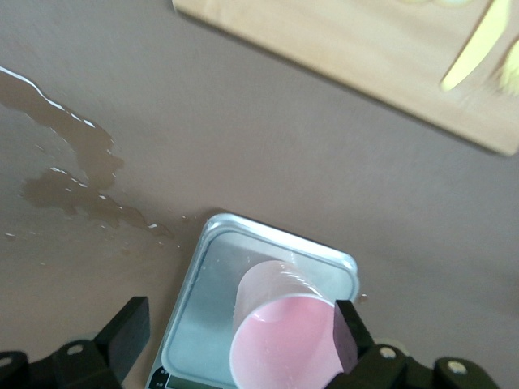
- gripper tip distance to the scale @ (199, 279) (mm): 99
